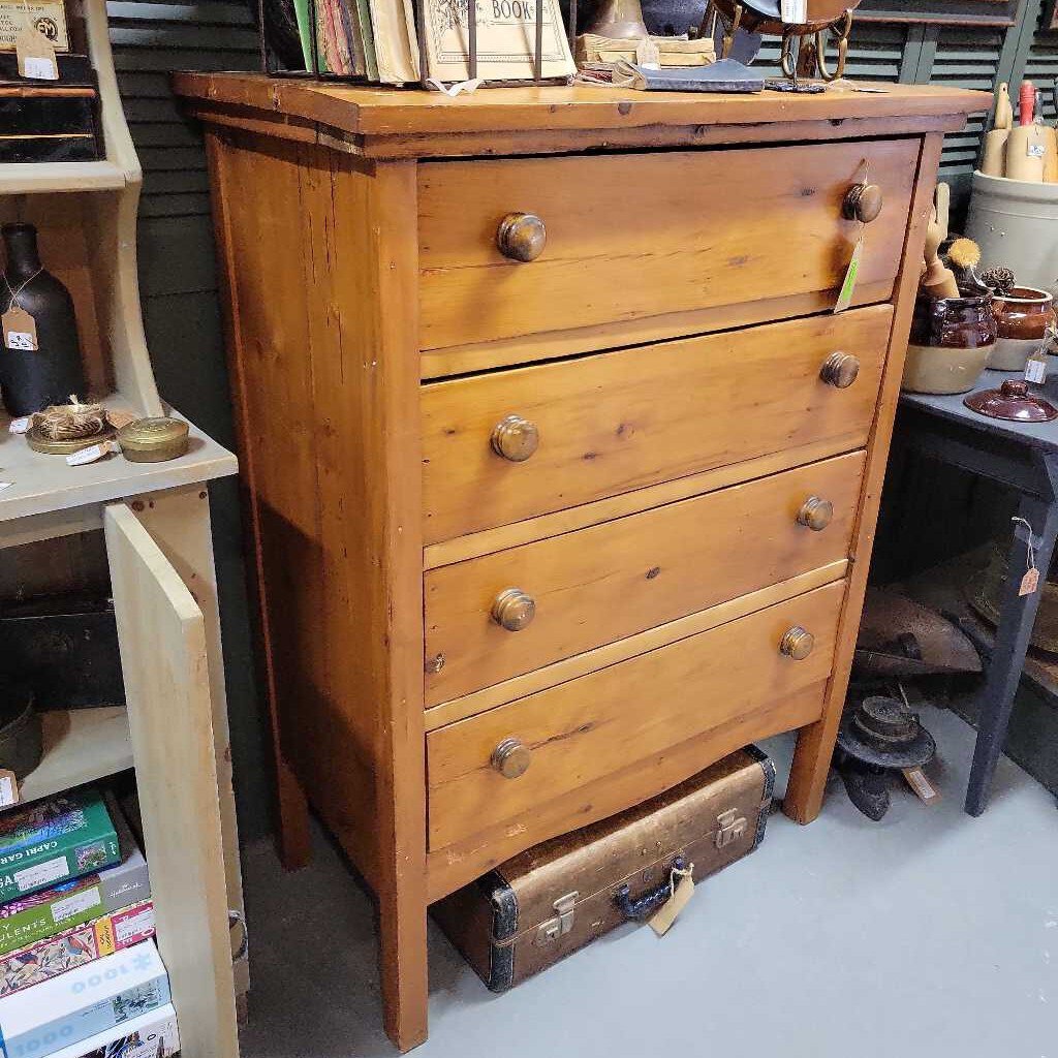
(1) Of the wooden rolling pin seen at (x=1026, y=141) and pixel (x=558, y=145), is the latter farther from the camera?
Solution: No
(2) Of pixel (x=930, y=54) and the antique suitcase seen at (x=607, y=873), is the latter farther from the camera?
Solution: No
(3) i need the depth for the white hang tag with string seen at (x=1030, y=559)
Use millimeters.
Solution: 2675
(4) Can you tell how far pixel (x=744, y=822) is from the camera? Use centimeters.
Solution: 271.9
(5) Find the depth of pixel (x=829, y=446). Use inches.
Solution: 98.0
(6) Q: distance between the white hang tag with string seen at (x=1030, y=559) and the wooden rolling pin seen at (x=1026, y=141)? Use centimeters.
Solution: 89.0
